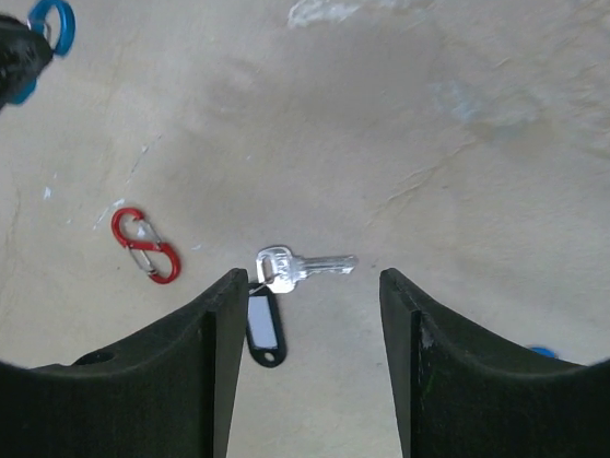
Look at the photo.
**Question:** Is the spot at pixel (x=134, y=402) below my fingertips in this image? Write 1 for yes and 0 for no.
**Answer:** 1.

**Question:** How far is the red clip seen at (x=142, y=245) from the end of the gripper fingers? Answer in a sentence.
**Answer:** The straight-line distance between the gripper tips and the red clip seen at (x=142, y=245) is 0.137 m.

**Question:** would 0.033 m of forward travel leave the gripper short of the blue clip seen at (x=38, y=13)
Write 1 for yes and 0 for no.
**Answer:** 1

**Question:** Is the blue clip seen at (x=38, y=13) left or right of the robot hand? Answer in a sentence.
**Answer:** To line up with the blue clip seen at (x=38, y=13), the gripper must shift left.

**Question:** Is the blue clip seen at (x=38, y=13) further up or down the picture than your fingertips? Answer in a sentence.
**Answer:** In the picture, the blue clip seen at (x=38, y=13) appears further up.

